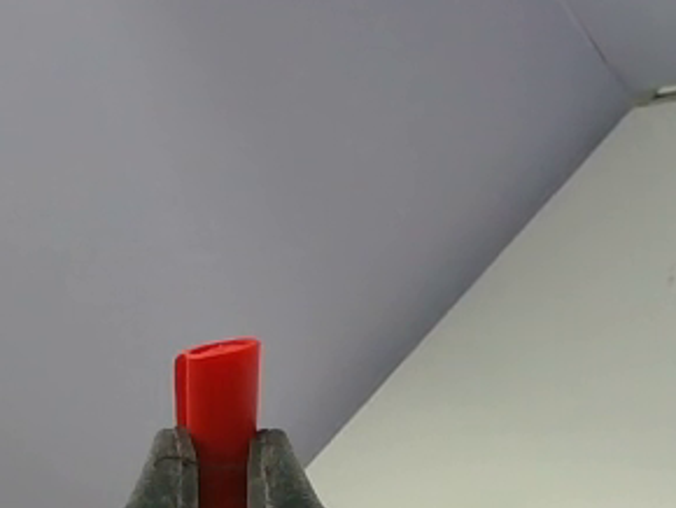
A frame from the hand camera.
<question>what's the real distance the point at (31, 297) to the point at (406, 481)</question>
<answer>Straight line: 13.4 inches.</answer>
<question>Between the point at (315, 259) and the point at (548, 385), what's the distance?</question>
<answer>It comes to 10.6 inches.</answer>
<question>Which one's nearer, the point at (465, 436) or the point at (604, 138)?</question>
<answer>The point at (465, 436) is closest.</answer>
